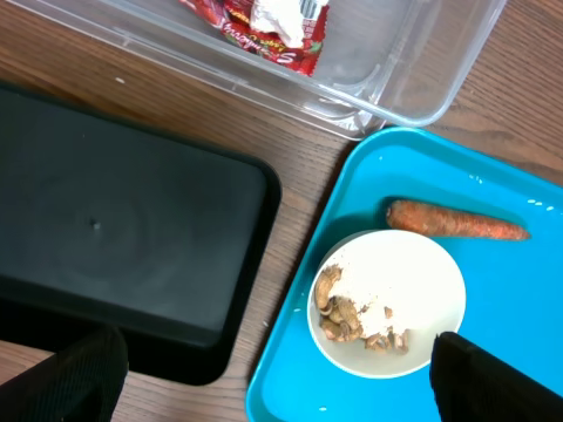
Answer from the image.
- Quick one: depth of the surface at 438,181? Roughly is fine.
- 31 cm
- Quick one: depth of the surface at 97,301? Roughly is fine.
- 32 cm
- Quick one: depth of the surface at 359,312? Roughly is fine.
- 31 cm
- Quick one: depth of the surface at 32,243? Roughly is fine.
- 31 cm
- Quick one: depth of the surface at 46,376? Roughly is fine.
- 7 cm
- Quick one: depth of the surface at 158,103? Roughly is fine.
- 29 cm
